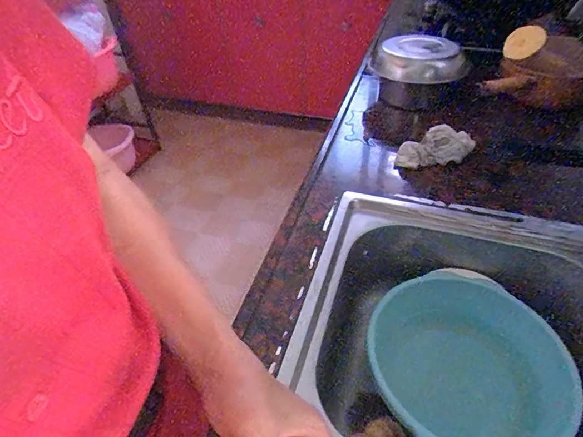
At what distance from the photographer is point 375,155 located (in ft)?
2.42

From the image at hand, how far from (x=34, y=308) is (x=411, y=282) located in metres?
0.53

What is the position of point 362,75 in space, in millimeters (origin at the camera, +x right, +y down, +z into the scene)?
(166, -332, 895)

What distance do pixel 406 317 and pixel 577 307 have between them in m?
0.23

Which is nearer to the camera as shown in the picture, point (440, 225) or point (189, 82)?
point (440, 225)

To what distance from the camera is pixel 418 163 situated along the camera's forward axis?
685 mm

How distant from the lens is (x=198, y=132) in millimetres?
2060

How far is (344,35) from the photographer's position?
149.3 cm

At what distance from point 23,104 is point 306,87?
1.72m

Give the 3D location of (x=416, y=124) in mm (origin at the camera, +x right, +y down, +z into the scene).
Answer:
(278, -208, 857)

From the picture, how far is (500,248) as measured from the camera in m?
0.58

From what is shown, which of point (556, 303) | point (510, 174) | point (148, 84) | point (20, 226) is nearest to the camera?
point (20, 226)

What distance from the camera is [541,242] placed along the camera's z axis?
55.8cm

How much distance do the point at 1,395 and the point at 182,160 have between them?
6.495 ft

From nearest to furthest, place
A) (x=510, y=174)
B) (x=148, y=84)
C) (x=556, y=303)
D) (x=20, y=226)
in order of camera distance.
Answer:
(x=20, y=226)
(x=556, y=303)
(x=510, y=174)
(x=148, y=84)

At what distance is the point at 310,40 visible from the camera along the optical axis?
1688 mm

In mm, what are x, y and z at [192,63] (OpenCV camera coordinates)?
(-492, -770, 1912)

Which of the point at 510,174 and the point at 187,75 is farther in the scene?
the point at 187,75

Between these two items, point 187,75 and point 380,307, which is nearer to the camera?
point 380,307

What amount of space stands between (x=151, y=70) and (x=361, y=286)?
1734 mm

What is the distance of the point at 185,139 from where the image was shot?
2.05 metres

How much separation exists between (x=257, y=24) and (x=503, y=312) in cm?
170.9

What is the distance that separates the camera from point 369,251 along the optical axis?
2.049ft
